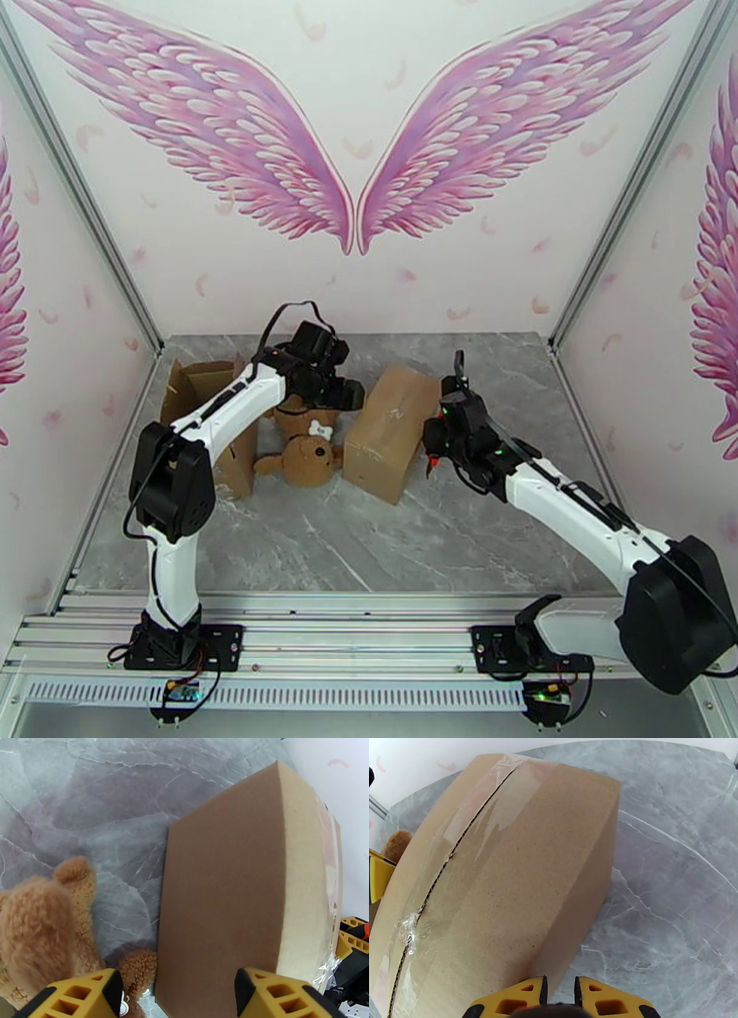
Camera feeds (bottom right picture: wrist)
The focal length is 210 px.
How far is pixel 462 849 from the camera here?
0.107 meters

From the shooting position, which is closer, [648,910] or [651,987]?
[651,987]

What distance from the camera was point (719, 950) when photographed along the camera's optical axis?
7.14 inches

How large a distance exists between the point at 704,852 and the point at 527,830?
26.4 cm

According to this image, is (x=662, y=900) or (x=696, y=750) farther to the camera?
(x=696, y=750)

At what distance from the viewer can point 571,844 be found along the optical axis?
9.7cm

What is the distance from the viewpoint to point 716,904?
20.3 cm

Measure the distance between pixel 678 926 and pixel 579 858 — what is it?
0.193 metres

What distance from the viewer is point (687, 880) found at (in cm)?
22.7

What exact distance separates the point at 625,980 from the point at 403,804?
2.478 ft

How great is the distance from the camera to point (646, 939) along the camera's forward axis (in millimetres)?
217

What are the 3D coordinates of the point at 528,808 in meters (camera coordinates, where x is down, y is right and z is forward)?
(-0.037, -0.014, 0.107)

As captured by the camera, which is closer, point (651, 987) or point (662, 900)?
point (651, 987)

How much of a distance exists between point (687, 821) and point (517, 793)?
0.270m

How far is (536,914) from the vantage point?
9.0 centimetres

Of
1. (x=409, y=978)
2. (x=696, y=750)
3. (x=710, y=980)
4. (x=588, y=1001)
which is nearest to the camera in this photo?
(x=588, y=1001)

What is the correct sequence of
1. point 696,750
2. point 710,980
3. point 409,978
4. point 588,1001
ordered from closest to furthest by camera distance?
point 588,1001, point 409,978, point 710,980, point 696,750

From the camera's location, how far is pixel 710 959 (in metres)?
0.181

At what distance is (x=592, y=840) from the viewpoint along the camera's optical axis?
3.81 inches

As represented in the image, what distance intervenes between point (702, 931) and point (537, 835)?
9.21 inches

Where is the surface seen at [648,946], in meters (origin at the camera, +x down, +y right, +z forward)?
(0.080, 0.111, 0.213)

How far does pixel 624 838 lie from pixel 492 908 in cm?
22.7

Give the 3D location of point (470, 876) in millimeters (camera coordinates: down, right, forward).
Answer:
(-1, -43, 100)
